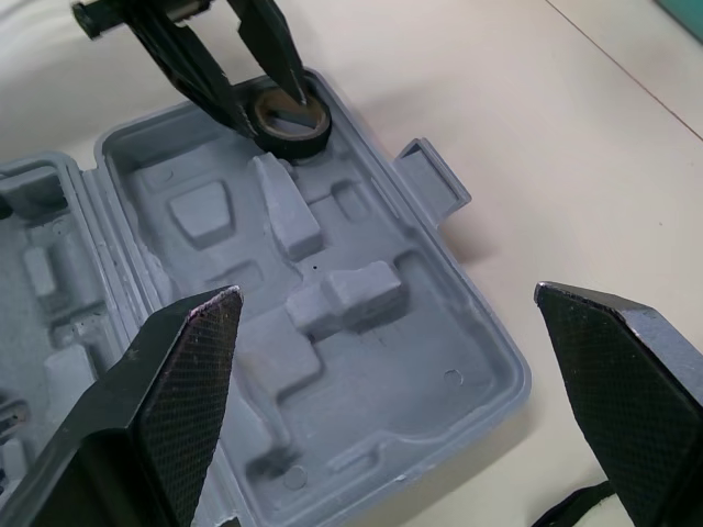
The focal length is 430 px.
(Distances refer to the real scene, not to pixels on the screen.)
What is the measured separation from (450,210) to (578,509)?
0.420 ft

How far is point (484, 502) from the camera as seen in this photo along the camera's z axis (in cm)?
16.2

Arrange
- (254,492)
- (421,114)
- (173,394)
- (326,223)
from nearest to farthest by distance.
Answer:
(173,394)
(254,492)
(326,223)
(421,114)

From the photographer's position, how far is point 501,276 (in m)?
0.20

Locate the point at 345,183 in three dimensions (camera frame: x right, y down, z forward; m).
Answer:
(-0.004, -0.041, 0.217)

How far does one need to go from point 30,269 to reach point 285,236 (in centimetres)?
11.4

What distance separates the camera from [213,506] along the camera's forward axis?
14.6cm

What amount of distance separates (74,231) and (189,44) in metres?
0.10

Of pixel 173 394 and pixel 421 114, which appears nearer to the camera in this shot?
pixel 173 394

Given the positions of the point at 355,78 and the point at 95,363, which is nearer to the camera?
the point at 95,363

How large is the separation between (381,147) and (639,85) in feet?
0.58

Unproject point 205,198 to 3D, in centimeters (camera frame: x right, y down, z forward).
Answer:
(-7.2, -3.3, 21.0)

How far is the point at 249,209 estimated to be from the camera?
210 mm

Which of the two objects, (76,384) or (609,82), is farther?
(609,82)

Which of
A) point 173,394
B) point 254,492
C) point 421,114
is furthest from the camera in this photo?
point 421,114

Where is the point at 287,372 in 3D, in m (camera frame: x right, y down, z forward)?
(-0.027, 0.044, 0.178)

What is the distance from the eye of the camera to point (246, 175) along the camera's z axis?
218 mm

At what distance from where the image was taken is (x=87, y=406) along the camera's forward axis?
5.9cm

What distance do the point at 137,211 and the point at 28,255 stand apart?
1.98 inches

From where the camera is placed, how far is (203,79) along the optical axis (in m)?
0.19

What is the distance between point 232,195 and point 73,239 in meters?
0.07

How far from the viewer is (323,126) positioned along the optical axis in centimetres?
22.1

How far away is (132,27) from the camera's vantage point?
192 millimetres
